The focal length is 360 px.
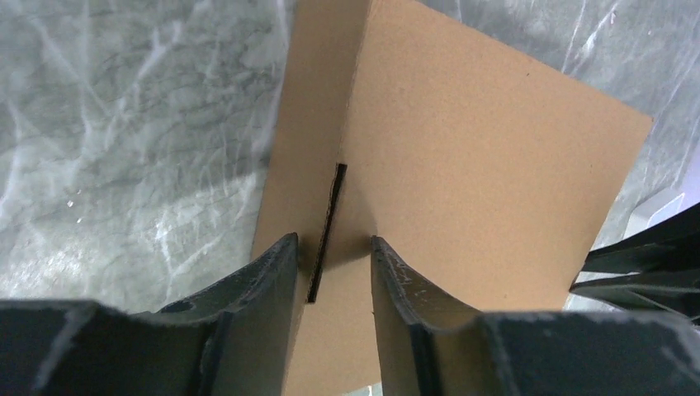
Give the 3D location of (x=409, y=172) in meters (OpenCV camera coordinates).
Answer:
(0.024, -0.011, 0.145)

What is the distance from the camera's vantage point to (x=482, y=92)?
0.499ft

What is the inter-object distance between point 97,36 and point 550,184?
0.765 feet

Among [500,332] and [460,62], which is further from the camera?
[460,62]

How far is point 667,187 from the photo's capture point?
1.728 ft

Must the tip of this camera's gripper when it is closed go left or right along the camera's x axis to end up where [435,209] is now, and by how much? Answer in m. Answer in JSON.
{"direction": "right", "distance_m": 0.045}

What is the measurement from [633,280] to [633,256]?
0.086ft

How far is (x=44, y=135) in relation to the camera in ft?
0.429

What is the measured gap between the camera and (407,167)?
14.3 cm

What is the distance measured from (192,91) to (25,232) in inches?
3.37

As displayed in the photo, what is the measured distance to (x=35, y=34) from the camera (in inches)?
4.72

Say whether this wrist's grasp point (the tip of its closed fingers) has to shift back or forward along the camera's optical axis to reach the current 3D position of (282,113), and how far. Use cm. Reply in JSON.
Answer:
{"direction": "forward", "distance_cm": 2.0}

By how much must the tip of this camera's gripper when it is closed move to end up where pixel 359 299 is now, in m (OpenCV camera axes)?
(0.011, 0.026, 0.008)

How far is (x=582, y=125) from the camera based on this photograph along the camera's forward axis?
0.687 ft

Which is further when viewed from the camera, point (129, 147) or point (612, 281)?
point (612, 281)

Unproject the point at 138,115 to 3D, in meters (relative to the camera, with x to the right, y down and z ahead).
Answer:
(-0.086, -0.035, 0.144)

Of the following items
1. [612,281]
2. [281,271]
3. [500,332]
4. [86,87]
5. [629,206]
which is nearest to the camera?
[500,332]

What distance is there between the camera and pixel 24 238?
139mm

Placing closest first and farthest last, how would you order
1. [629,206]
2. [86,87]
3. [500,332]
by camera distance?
1. [500,332]
2. [86,87]
3. [629,206]

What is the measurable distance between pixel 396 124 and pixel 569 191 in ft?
0.523

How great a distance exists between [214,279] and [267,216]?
1.85 inches

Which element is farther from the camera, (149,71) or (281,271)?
(149,71)

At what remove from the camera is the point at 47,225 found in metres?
0.141

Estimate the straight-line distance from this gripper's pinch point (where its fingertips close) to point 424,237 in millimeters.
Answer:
44

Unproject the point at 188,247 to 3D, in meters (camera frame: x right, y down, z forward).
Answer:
(-0.079, 0.023, 0.175)

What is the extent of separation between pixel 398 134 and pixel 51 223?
0.143 m

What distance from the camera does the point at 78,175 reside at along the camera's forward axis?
141mm
